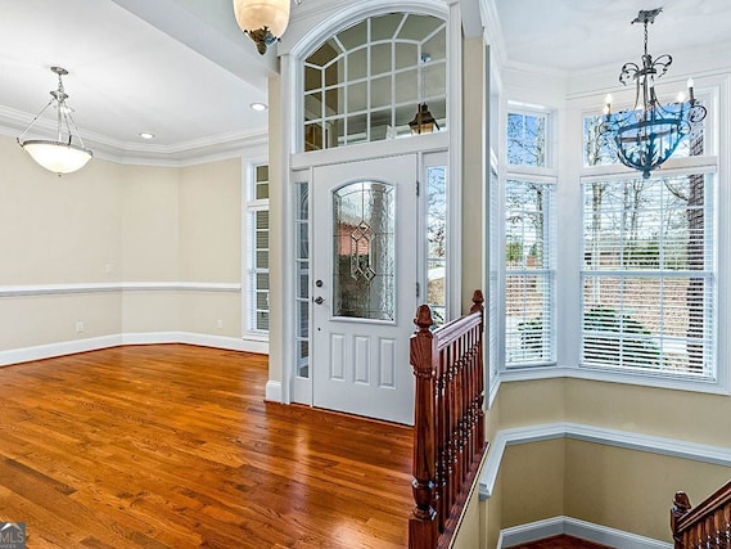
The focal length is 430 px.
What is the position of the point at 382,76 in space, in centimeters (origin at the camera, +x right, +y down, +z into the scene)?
(13, -152, 332)

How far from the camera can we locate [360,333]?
11.0ft

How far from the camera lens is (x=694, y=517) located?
2.28 metres

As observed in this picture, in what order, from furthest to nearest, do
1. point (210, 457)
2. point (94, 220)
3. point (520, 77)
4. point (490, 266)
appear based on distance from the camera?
point (94, 220) → point (520, 77) → point (490, 266) → point (210, 457)

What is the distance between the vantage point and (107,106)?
4.63 m

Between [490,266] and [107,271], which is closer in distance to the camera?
[490,266]

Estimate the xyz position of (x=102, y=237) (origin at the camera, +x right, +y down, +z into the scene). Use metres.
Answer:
(-3.64, -0.51, 5.88)

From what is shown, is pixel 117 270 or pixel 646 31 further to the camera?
pixel 117 270

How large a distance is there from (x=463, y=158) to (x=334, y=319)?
5.08 feet

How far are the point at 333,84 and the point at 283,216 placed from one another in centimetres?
116

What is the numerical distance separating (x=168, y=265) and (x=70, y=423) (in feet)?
11.5

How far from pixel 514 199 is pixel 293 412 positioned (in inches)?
103

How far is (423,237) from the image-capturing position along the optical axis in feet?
10.3

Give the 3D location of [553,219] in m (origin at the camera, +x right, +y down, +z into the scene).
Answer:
(1.72, -0.51, 4.01)

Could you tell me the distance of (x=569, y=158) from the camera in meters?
3.98

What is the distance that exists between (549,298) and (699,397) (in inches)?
54.3

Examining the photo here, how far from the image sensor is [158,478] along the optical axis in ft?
7.66

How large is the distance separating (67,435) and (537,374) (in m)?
3.73

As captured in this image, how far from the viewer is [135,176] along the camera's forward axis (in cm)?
618

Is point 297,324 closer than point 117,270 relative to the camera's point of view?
Yes

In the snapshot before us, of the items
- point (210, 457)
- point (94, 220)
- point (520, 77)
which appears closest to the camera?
point (210, 457)

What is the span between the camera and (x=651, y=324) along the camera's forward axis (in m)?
3.79

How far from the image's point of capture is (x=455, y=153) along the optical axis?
294cm
